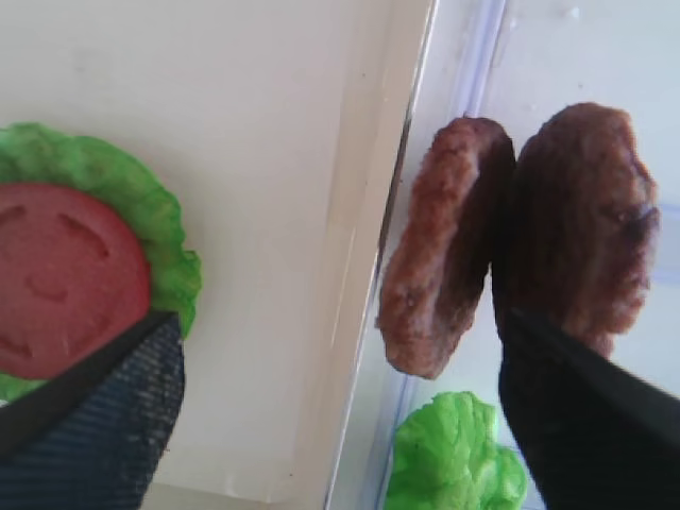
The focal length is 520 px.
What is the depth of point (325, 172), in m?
0.220
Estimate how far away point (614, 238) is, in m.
0.127
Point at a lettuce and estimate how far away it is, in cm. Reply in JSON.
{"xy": [36, 154], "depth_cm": 20.0}
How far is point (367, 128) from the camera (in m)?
0.215
